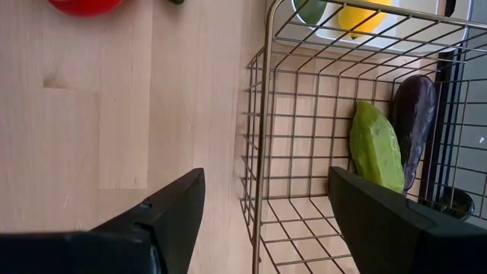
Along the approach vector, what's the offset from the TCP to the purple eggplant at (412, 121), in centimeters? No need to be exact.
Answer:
20 centimeters
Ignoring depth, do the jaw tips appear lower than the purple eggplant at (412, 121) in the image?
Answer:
yes
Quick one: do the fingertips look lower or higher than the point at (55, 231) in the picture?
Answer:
higher
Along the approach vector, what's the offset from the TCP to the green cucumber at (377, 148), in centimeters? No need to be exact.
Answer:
17 centimeters
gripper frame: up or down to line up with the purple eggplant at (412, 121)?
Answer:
down
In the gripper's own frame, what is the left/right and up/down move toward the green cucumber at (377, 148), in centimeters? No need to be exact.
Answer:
right 15 centimeters; down 6 centimeters
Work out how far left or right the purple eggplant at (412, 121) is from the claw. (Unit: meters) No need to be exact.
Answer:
right 0.20 meters
